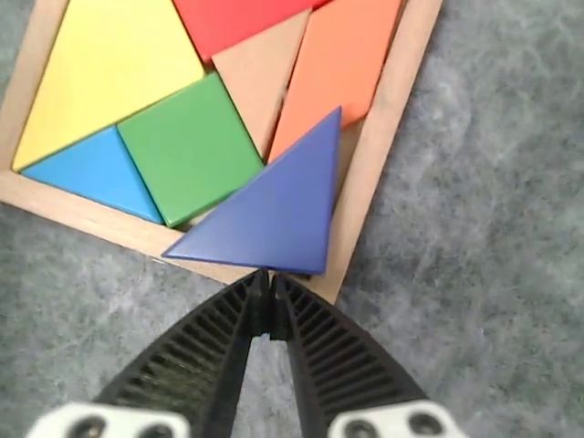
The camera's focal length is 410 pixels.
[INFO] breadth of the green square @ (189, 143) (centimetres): 4
